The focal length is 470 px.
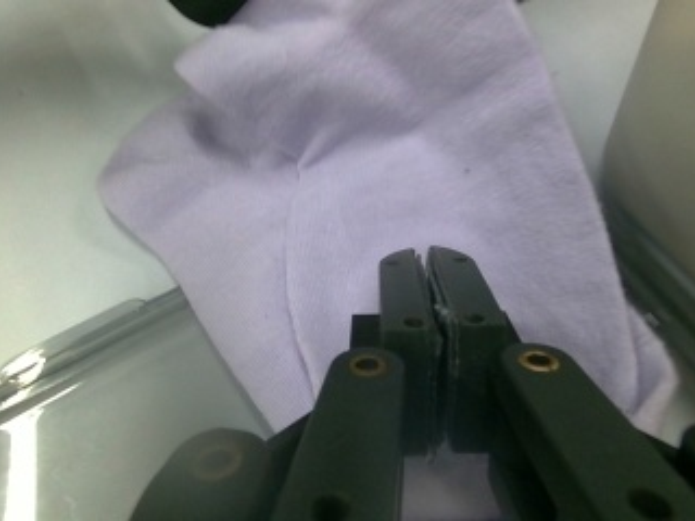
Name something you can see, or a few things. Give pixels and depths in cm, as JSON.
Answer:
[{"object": "sock", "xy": [389, 140], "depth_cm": 13.4}]

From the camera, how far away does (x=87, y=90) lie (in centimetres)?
19.5

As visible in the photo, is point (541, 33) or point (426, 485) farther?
point (541, 33)

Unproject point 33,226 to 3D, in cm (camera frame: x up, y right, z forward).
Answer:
(1.1, -10.4, 16.5)

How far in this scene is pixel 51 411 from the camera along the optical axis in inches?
5.11

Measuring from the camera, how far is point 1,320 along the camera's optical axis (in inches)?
5.84

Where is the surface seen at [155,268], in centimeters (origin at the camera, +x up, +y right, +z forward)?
(-0.2, -5.7, 14.4)

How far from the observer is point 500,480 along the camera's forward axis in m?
0.068

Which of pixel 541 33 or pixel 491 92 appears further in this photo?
pixel 541 33

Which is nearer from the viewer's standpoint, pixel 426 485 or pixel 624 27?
pixel 426 485

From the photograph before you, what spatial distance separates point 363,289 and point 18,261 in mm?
119

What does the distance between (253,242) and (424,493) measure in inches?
3.00

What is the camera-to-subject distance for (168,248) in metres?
0.140

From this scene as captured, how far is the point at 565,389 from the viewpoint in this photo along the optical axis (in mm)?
60

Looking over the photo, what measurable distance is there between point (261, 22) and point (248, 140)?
3.5cm

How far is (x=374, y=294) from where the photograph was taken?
0.110 metres

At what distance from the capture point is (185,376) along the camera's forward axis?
0.129 meters

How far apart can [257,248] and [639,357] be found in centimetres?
9.5
